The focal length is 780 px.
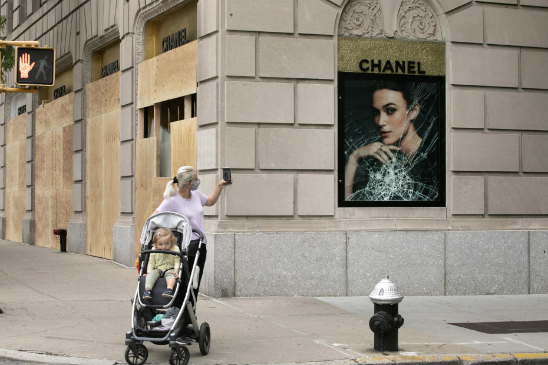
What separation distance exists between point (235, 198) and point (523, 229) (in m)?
4.64

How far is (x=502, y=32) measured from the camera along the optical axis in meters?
12.4

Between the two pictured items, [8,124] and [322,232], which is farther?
[8,124]

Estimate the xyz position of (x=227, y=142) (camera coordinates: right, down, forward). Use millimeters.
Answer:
(-670, -576, 11323)

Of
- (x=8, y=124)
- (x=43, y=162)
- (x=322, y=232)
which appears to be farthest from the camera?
(x=8, y=124)

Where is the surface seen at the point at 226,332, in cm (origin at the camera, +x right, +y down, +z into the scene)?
(-52, 165, 861)

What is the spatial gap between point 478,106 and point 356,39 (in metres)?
2.21

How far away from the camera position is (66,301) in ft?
34.8

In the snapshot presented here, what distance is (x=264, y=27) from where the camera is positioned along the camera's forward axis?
1149cm

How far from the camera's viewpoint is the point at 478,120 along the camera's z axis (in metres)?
12.3

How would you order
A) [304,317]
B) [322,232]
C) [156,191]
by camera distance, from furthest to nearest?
1. [156,191]
2. [322,232]
3. [304,317]

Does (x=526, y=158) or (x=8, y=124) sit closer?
(x=526, y=158)

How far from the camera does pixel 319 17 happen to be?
11739 millimetres

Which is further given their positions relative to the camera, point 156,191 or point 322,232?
point 156,191

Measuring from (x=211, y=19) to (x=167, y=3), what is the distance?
2.60 meters

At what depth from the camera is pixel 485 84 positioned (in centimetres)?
1229

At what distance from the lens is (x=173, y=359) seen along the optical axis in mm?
6844

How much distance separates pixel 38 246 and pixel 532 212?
46.0 feet

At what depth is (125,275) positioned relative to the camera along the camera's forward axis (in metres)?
13.8

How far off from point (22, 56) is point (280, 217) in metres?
4.22

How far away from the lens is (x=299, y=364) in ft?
23.0

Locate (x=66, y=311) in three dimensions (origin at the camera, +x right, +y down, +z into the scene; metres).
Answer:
(-2.59, 1.61, 9.78)

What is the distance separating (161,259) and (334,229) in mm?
4810
